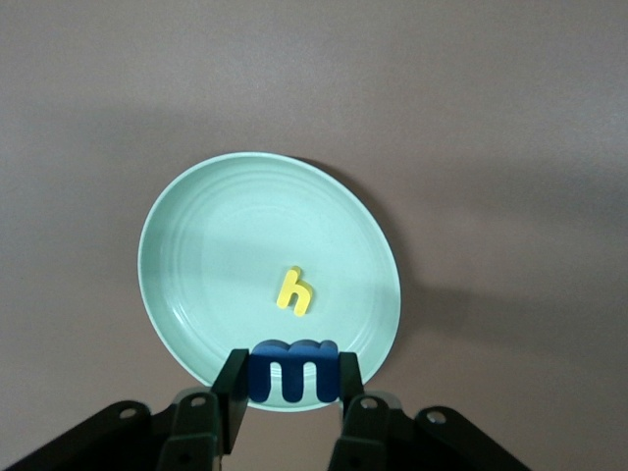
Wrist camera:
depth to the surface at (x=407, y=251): 269 mm.
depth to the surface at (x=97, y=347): 363 mm.
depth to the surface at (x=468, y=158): 243 mm.
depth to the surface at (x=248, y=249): 294 mm.
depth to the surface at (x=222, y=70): 265 mm.
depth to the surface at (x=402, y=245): 268 mm.
